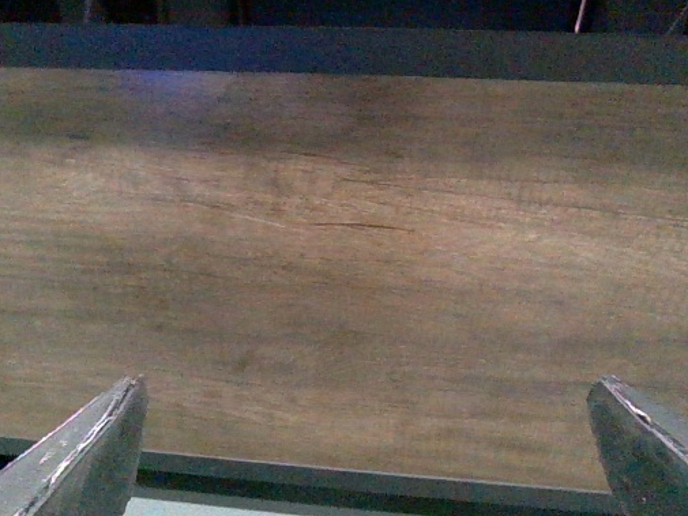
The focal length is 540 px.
The camera sees point (x=162, y=234) at a depth of 43.8 centimetres.
Point (x=52, y=309) lies at a distance from point (x=10, y=268) of about 5.0 centimetres.
The z-distance from the camera to point (x=349, y=388) is 50.9 centimetres.
